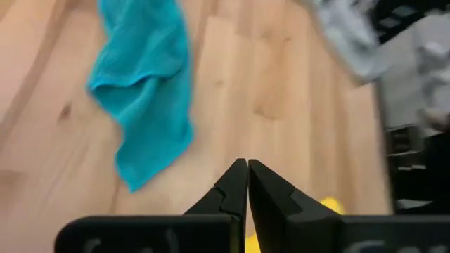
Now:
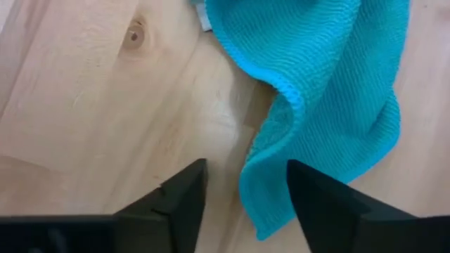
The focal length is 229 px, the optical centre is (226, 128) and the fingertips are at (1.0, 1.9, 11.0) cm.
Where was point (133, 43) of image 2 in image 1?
[64, 115]
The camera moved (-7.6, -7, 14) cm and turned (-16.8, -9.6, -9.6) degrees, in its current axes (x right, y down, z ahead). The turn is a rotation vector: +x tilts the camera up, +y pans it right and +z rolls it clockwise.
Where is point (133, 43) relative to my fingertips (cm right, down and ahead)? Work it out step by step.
Same point in image 1: (64, 115)
Lens distortion: small
Without the rotation = (64, 115) rotated by (16.8, 9.6, 9.6) degrees = (116, 25)
Disparity in y = 25 − 43 = -18 px
Pixels from centre = 25 − 128 = -103 px
Depth = (focal length × move down − pixels from centre × move ahead) / disparity = (229 × (-7) − (-103) × 14) / (-18) = (-1603 − (-1442)) / (-18) = -161 / (-18) = 8.9 cm
Right of the camera = (x − centre x) × depth / focal length = (133 − 226) × 8.9 / 229 = -3.6 cm
Down from the camera = (y − centre y) × depth / focal length = (43 − 128) × 8.9 / 229 = -3.3 cm
Offset = (right, down, depth) − fingertips = (-3.6, -3.3, 8.9) − (1.0, 1.9, 11.0) = (-4.6, -5.2, -2.1) cm
Would closing now pinch that exact spot? no
